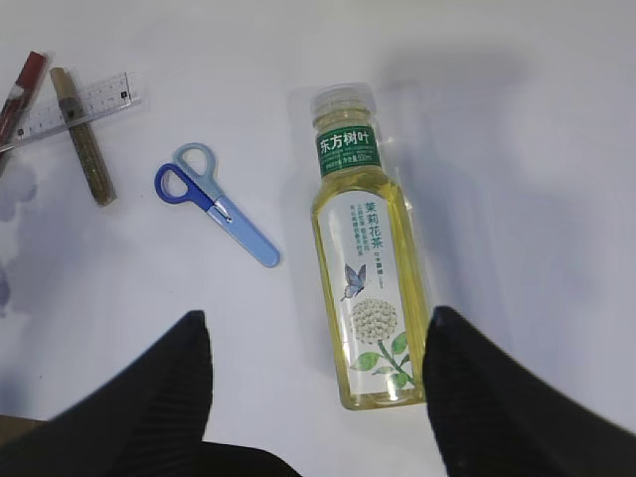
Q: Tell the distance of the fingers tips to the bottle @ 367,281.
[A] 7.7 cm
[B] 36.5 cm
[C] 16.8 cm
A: C
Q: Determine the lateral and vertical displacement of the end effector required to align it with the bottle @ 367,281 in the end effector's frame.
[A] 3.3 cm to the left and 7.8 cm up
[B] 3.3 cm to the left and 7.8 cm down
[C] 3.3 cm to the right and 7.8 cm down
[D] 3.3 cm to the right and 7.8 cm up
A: C
